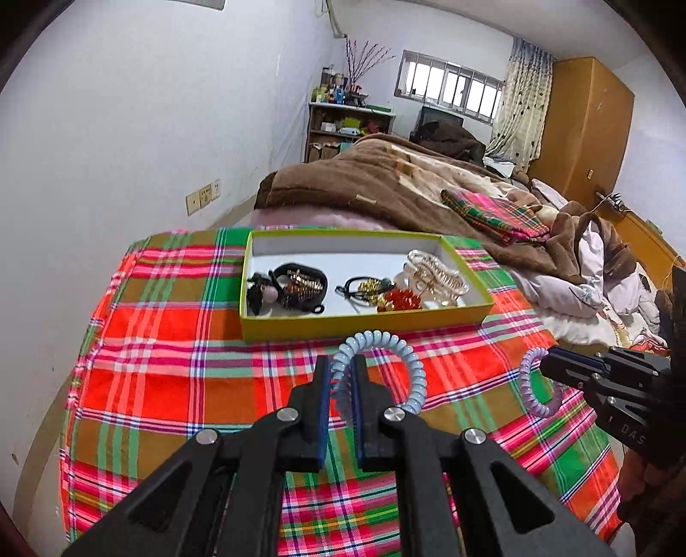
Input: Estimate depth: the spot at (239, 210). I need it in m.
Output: approx. 1.387m
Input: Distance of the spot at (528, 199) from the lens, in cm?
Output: approx. 93.1cm
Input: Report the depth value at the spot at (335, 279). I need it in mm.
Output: approx. 313mm
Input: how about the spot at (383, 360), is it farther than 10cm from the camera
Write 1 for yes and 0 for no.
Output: 1
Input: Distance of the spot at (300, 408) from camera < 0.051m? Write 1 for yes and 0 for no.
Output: 0
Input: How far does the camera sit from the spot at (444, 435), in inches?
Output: approx. 2.6in
